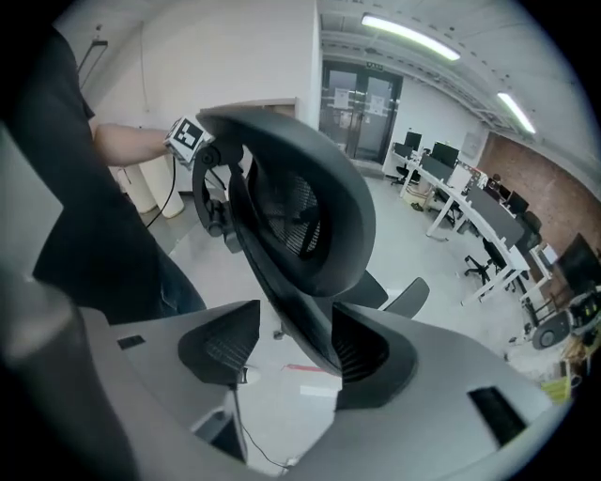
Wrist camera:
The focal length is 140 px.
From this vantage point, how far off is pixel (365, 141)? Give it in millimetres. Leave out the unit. 3035
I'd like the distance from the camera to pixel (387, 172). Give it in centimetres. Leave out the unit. 328.1
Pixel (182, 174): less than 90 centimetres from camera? no
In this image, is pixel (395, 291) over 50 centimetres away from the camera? yes
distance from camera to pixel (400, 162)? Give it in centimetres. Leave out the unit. 296.6
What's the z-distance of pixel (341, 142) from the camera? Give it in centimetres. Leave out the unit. 321.7
